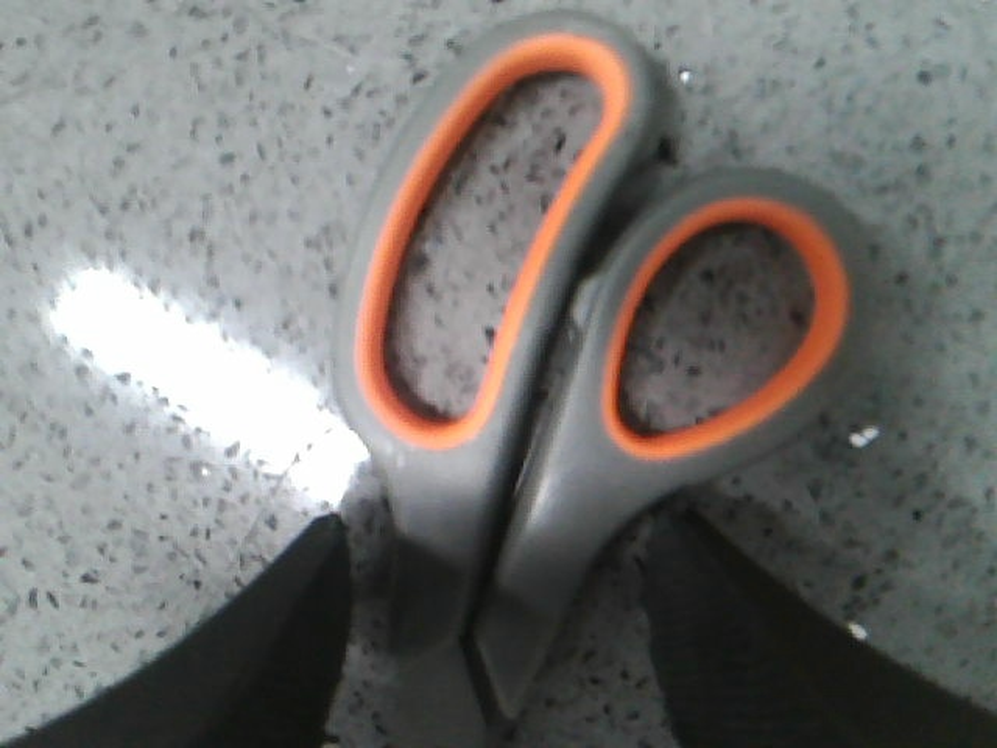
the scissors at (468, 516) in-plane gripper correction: Left: 0.6 cm, up: 0.6 cm
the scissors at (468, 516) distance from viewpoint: 11.9 cm
